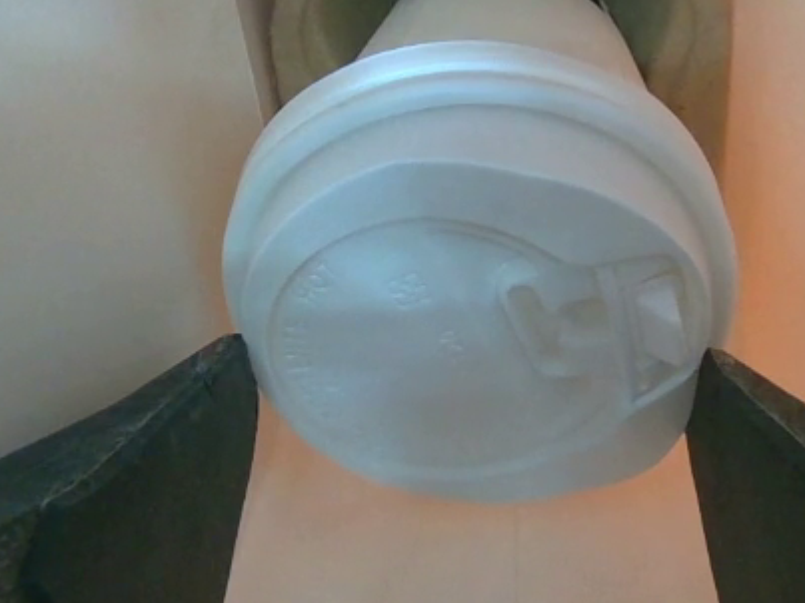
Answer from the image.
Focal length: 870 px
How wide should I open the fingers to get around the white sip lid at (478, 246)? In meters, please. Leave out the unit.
0.076
